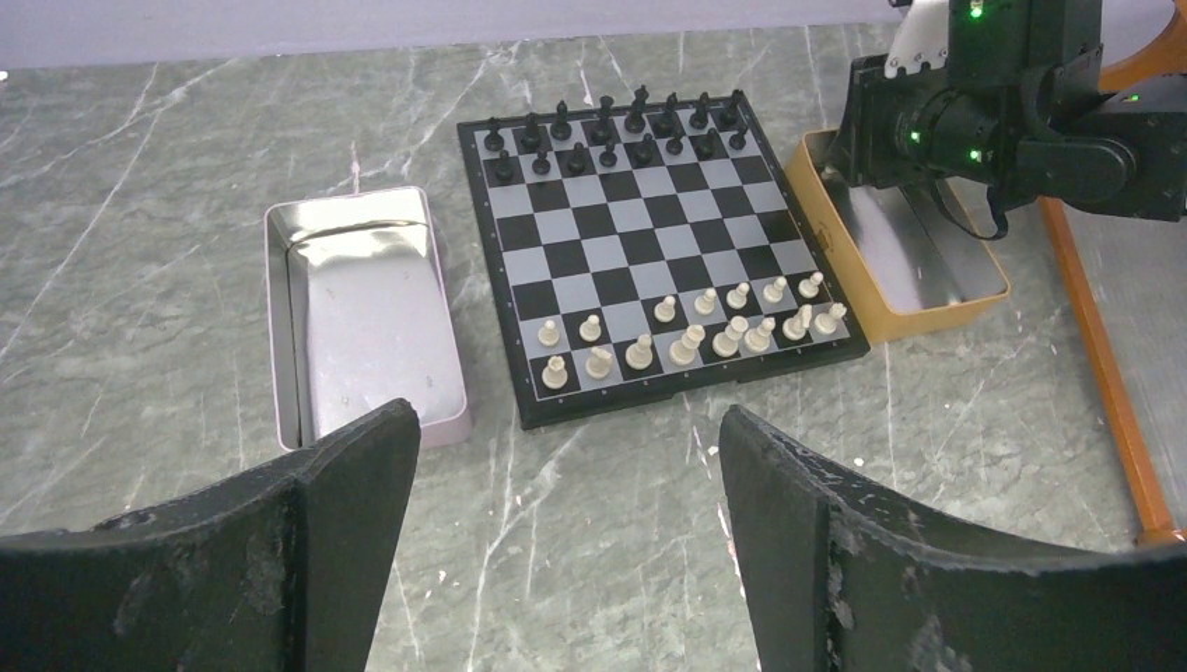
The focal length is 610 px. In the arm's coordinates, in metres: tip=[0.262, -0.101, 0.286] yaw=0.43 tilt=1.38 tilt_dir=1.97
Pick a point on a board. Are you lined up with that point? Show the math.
Board: at (636, 231)
Where the gripper would land if lowered vertically: (527, 568)
Error right in the image ≈ 0.074 m
Error up in the image ≈ 0.262 m
Image right, in the arm's axes = (cos(yaw), sin(yaw)) = (cos(0.43), sin(0.43)) = (0.909, 0.417)
Image up, in the arm's axes = (-sin(yaw), cos(yaw)) = (-0.417, 0.909)
Move = error right × image right + error up × image up = 0.074 × (0.909, 0.417) + 0.262 × (-0.417, 0.909) = (-0.042, 0.269) m
Target = tip + move = (0.262, -0.101) + (-0.042, 0.269) = (0.220, 0.168) m
Distance to move = √((-0.042)² + 0.269²) = 0.272 m
Lined up (within 0.02 m)? 0.272 ≥ 0.02, so no
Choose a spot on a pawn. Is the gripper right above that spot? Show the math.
Pawn: at (555, 377)
Where the gripper would land if lowered vertically: (527, 568)
Error right in the image ≈ 0.011 m
Error up in the image ≈ 0.126 m
Image right, in the arm's axes = (cos(yaw), sin(yaw)) = (cos(0.43), sin(0.43)) = (0.909, 0.417)
Image up, in the arm's axes = (-sin(yaw), cos(yaw)) = (-0.417, 0.909)
Move = error right × image right + error up × image up = 0.011 × (0.909, 0.417) + 0.126 × (-0.417, 0.909) = (-0.043, 0.119) m
Target = tip + move = (0.262, -0.101) + (-0.043, 0.119) = (0.219, 0.018) m
Distance to move = √((-0.043)² + 0.119²) = 0.127 m
Lined up (within 0.02 m)? 0.127 ≥ 0.02, so no
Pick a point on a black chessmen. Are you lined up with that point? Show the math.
Black chessmen: at (562, 129)
Where the gripper would land if lowered vertically: (527, 568)
Error right in the image ≈ 0.008 m
Error up in the image ≈ 0.365 m
Image right, in the arm's axes = (cos(yaw), sin(yaw)) = (cos(0.43), sin(0.43)) = (0.909, 0.417)
Image up, in the arm's axes = (-sin(yaw), cos(yaw)) = (-0.417, 0.909)
Move = error right × image right + error up × image up = 0.008 × (0.909, 0.417) + 0.365 × (-0.417, 0.909) = (-0.145, 0.335) m
Target = tip + move = (0.262, -0.101) + (-0.145, 0.335) = (0.117, 0.234) m
Distance to move = √((-0.145)² + 0.335²) = 0.365 m
Lined up (within 0.02 m)? 0.365 ≥ 0.02, so no
